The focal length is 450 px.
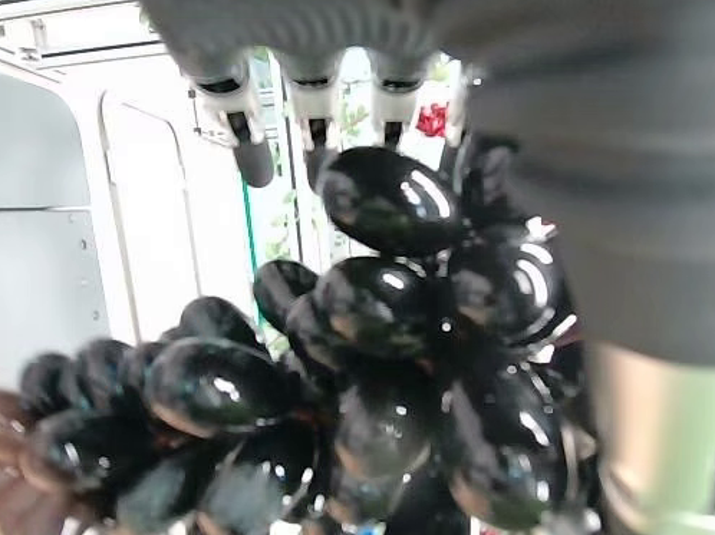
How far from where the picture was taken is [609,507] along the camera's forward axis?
0.08m

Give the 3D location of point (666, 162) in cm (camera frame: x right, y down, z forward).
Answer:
(3.3, -1.1, 5.0)

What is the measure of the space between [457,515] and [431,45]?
0.10m

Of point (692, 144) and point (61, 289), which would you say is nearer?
point (692, 144)

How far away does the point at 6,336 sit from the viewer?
497 mm

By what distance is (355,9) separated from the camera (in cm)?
7.3

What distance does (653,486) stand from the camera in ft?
0.23

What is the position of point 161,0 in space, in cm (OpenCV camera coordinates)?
(-3.1, -4.2, 7.8)

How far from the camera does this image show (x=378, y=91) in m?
0.15

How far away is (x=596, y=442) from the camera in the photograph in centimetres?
7.7

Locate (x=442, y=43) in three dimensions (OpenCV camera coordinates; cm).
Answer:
(1.2, -3.2, 6.9)

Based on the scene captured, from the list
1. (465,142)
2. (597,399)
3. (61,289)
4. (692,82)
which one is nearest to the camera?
(692,82)

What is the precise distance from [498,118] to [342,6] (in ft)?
0.10

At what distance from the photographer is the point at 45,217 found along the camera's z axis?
593 mm

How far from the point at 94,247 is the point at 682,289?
75.3cm

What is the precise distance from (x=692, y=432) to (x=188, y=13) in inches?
3.97

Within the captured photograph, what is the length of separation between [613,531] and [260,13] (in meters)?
0.11

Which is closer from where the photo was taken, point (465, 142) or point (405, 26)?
point (405, 26)

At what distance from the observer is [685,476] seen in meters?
0.07

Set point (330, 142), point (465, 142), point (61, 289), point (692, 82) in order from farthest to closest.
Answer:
1. point (61, 289)
2. point (330, 142)
3. point (465, 142)
4. point (692, 82)

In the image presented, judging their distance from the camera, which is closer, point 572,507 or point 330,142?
point 572,507

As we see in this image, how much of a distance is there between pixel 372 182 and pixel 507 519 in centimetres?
7.3

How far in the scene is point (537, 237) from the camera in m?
0.09
